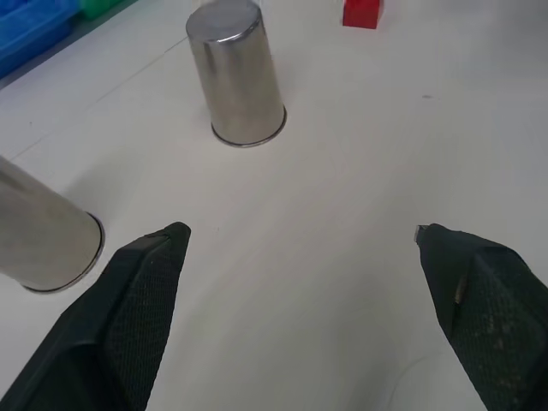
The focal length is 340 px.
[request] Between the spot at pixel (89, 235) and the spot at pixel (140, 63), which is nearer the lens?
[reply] The spot at pixel (89, 235) is nearer the lens.
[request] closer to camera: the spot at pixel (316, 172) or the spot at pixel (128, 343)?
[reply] Should be the spot at pixel (128, 343).
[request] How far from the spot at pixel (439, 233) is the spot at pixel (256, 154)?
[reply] 186 millimetres
